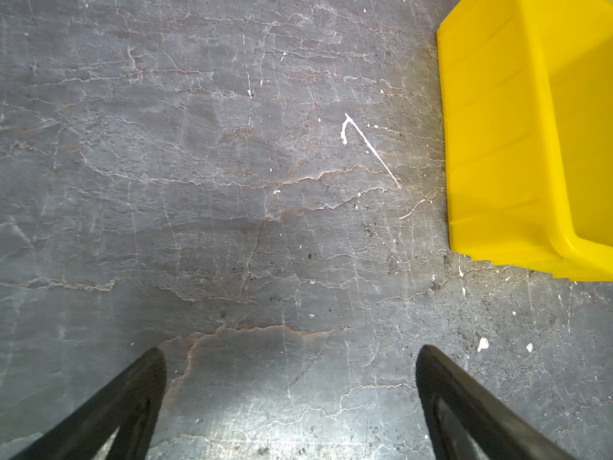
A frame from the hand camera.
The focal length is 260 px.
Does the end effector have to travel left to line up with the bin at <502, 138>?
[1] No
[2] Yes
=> 1
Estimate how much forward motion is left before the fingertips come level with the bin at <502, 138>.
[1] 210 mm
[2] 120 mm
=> 2
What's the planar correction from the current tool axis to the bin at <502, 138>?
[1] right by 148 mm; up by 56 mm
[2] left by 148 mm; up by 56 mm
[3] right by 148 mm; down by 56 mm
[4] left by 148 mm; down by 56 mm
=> 1
